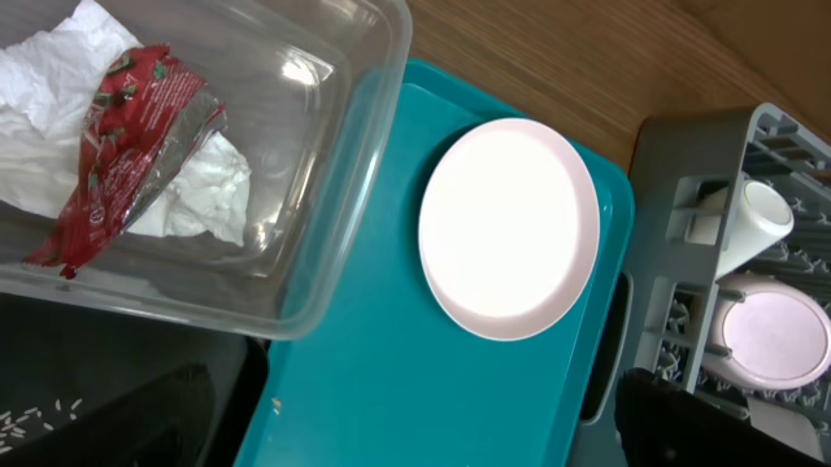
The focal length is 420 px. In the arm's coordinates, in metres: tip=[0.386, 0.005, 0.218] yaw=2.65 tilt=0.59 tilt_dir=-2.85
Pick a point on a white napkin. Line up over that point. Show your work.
White napkin: at (53, 66)
Where the gripper would land: (306, 288)
Gap right in the picture ~ -0.117 m
Gap up in the picture ~ 0.112 m
Picture right, in the arm's axes = (cos(yaw), sin(yaw)) = (cos(2.65), sin(2.65)) = (-0.882, 0.472)
Picture up, in the arm's axes = (-sin(yaw), cos(yaw)) = (-0.472, -0.882)
Move = gap right * picture right + gap up * picture up = -0.117 * (-0.882, 0.472) + 0.112 * (-0.472, -0.882) = (0.050, -0.154) m
Goal = tip + move = (0.386, 0.005) + (0.050, -0.154) = (0.436, -0.149) m
Length of the move = sqrt(0.050**2 + (-0.154)**2) = 0.162 m
Already lined up (within 0.02 m)? 0.162 >= 0.02, so no
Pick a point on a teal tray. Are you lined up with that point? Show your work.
Teal tray: at (405, 393)
Where the gripper would land: (306, 288)
Gap right in the picture ~ 0.098 m
Gap up in the picture ~ -0.111 m
Picture right, in the arm's axes = (cos(yaw), sin(yaw)) = (cos(2.65), sin(2.65)) = (-0.882, 0.472)
Picture up, in the arm's axes = (-sin(yaw), cos(yaw)) = (-0.472, -0.882)
Move = gap right * picture right + gap up * picture up = 0.098 * (-0.882, 0.472) + (-0.111) * (-0.472, -0.882) = (-0.034, 0.144) m
Goal = tip + move = (0.386, 0.005) + (-0.034, 0.144) = (0.352, 0.149) m
Length of the move = sqrt((-0.034)**2 + 0.144**2) = 0.148 m
Lined up (within 0.02 m)? 0.148 >= 0.02, so no
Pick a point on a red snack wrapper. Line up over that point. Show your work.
Red snack wrapper: at (153, 114)
Where the gripper would land: (306, 288)
Gap right in the picture ~ -0.069 m
Gap up in the picture ~ 0.087 m
Picture right, in the arm's axes = (cos(yaw), sin(yaw)) = (cos(2.65), sin(2.65)) = (-0.882, 0.472)
Picture up, in the arm's axes = (-sin(yaw), cos(yaw)) = (-0.472, -0.882)
Move = gap right * picture right + gap up * picture up = -0.069 * (-0.882, 0.472) + 0.087 * (-0.472, -0.882) = (0.020, -0.109) m
Goal = tip + move = (0.386, 0.005) + (0.020, -0.109) = (0.406, -0.104) m
Length of the move = sqrt(0.020**2 + (-0.109)**2) = 0.111 m
Already lined up (within 0.02 m)? 0.111 >= 0.02, so no
